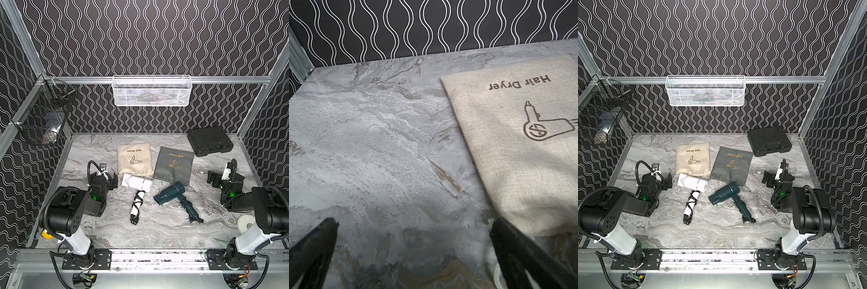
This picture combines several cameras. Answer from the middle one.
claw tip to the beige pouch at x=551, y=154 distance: 17.0 cm
